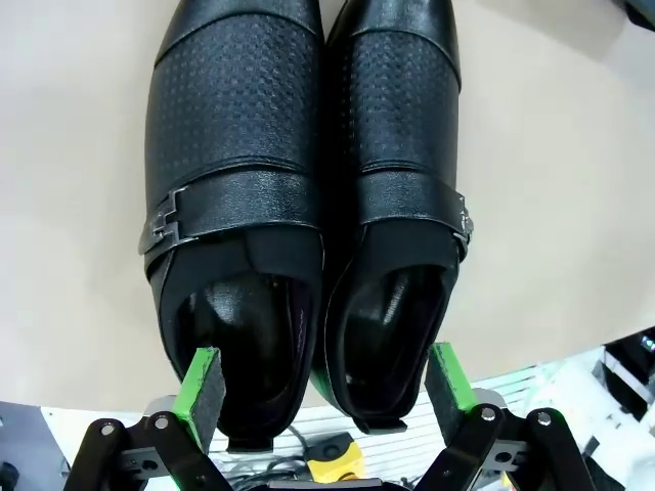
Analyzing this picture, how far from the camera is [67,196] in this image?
0.604ft

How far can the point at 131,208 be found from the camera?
7.82 inches

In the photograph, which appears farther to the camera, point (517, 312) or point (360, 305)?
point (517, 312)

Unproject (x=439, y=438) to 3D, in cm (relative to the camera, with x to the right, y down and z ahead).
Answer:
(20.7, 34.4, 60.2)

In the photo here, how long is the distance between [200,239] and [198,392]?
5.7cm

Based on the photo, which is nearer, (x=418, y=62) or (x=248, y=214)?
(x=248, y=214)

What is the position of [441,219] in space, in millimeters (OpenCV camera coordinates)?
(47, -13, 148)

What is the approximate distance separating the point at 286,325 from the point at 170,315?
0.049 m

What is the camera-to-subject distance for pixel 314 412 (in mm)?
487

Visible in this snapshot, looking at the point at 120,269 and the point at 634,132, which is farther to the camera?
the point at 634,132

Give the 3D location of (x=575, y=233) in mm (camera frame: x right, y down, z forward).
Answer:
(243, -17, 306)

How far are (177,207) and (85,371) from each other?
0.188 m

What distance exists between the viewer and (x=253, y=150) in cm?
13.3

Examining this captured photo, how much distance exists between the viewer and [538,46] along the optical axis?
22.5 centimetres

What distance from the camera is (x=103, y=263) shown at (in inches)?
8.08

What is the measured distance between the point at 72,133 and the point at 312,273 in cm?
16.5

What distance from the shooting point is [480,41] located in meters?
0.213

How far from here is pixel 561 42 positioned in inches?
8.94

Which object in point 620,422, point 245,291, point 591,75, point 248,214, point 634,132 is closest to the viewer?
point 248,214

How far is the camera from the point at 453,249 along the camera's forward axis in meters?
0.152

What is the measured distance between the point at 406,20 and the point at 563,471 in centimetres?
19.4

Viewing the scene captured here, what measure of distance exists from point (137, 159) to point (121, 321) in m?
0.111

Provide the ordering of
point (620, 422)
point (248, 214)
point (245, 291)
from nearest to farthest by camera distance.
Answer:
point (248, 214), point (245, 291), point (620, 422)
